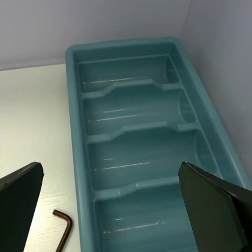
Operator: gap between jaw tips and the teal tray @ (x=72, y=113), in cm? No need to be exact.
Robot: 33
